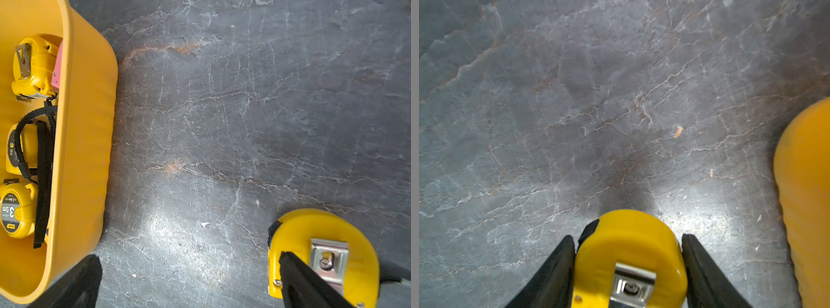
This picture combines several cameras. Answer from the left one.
**Question:** For this image, determine the depth of the storage box at (86, 139). A rough figure will do. Don't use digits.
**Answer:** six inches

**Question:** Do I correct left or right to get aligned with the storage box at (86, 139)?
**Answer:** left

